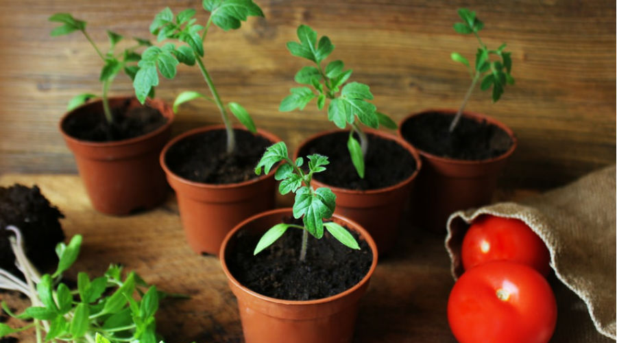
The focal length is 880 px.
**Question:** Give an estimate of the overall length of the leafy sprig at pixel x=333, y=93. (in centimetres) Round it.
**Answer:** approximately 11cm

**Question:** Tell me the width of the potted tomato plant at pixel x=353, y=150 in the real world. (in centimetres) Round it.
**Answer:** approximately 7cm

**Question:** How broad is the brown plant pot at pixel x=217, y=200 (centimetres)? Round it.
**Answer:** approximately 9cm

